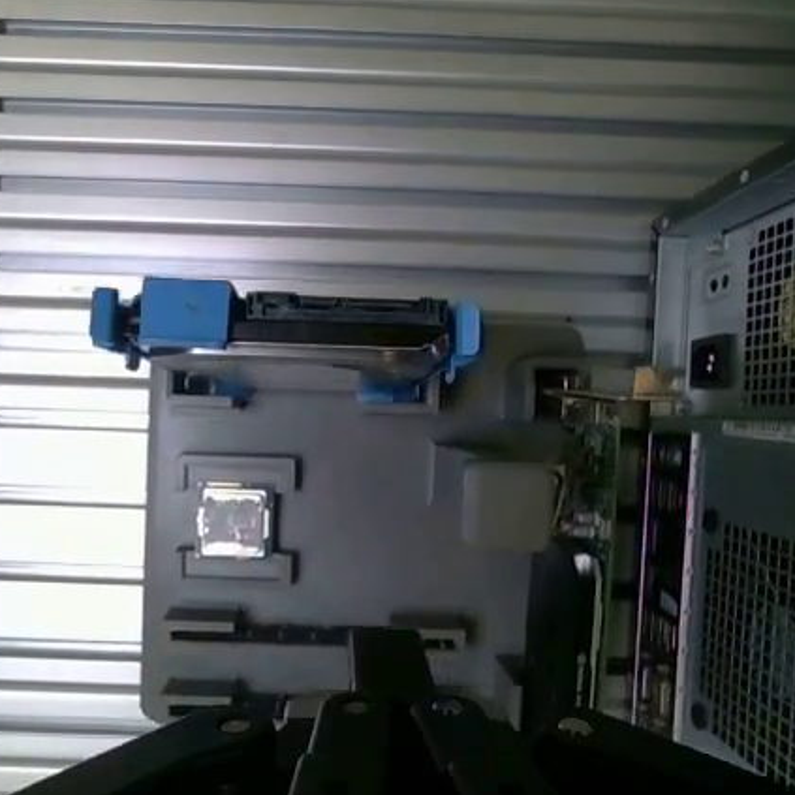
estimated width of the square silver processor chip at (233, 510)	3 cm
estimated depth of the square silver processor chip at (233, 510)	36 cm
